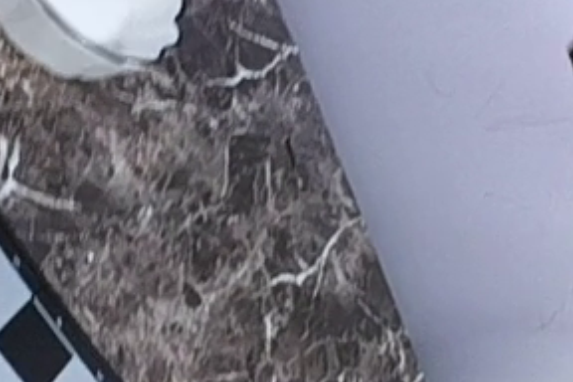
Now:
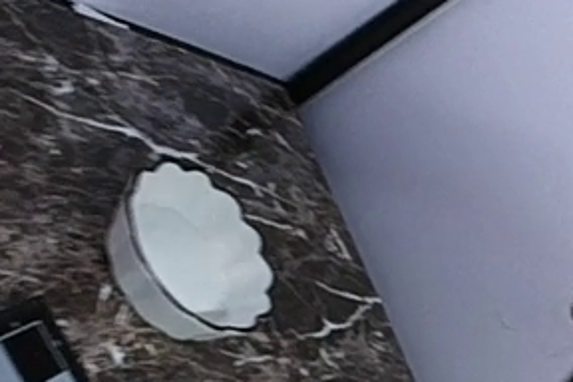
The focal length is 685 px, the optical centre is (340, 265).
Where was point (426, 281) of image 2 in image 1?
[349, 35]
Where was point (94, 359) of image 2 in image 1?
out of view
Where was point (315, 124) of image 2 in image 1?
out of view
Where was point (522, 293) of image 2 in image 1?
[459, 56]
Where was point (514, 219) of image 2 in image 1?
out of view
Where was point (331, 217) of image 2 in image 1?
out of view
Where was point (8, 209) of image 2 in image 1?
out of view
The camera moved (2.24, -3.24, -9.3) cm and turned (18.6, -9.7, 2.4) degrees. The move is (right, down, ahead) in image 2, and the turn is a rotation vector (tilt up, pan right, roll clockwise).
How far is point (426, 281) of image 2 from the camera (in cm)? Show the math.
Same point in image 1: (349, 35)
Lens distortion: too large to triangulate
Estimated depth ≈ 82.0 cm
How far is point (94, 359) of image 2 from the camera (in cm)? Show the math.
Same point in image 1: out of view, so can't triangulate
Estimated depth ≈ 40.6 cm
